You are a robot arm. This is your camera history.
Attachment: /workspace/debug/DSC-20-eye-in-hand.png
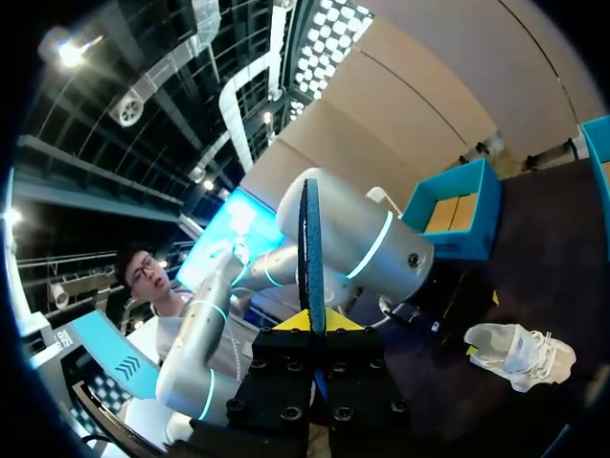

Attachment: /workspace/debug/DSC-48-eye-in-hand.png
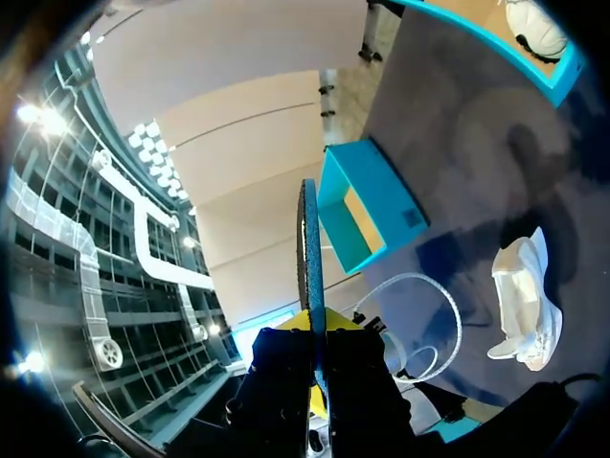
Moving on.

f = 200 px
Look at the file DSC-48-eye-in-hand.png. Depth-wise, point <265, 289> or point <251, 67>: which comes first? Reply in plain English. Of point <265, 289> and point <251, 67>, nearest the camera position is point <251, 67>.
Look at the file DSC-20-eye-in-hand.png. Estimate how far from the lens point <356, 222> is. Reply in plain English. Point <356, 222> lies at roughly 0.21 m from the camera.
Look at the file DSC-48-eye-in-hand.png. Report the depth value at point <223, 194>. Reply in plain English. Along the camera's viewing axis, point <223, 194> is 2.26 m out.
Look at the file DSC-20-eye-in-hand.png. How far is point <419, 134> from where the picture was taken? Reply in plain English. The depth of point <419, 134> is 1.88 m.
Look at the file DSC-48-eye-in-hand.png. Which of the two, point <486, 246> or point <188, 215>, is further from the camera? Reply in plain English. For point <486, 246> versus point <188, 215>, the deeper object is point <188, 215>.
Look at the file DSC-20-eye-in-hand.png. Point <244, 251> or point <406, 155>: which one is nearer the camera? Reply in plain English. The nearer to the camera, of point <244, 251> and point <406, 155>, is point <244, 251>.
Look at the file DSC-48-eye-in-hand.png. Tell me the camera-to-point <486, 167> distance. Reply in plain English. From where the picture was taken, point <486, 167> is about 0.23 m away.
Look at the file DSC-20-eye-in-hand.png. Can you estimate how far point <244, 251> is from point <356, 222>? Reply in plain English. Point <244, 251> lies at a distance from point <356, 222> of about 1.67 m.
